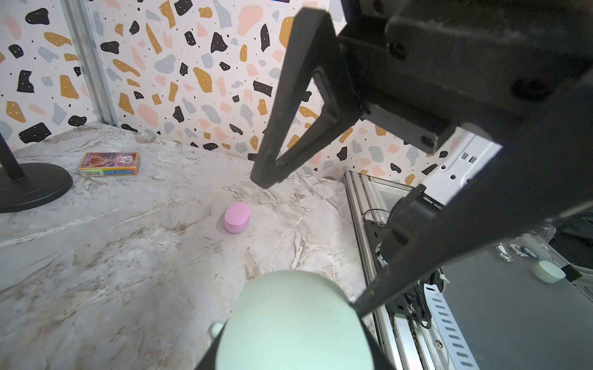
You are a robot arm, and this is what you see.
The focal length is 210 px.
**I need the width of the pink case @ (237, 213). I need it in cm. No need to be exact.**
4

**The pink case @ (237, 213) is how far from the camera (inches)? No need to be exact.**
15

